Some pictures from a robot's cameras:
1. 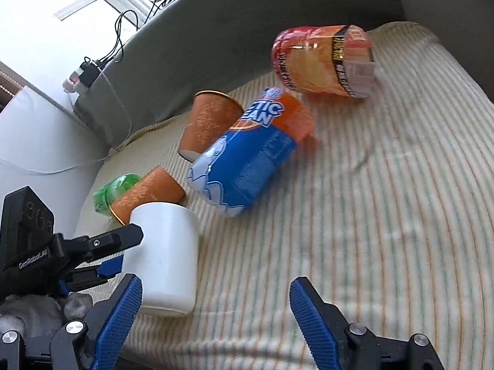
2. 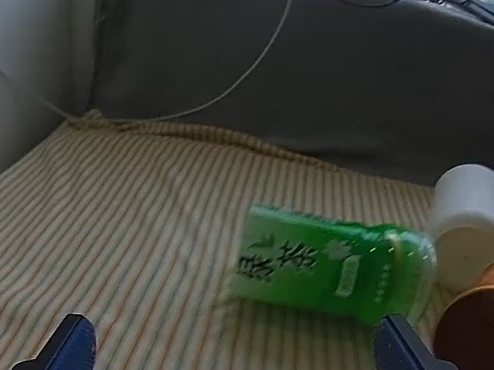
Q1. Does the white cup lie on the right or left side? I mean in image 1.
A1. left

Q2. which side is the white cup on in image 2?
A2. right

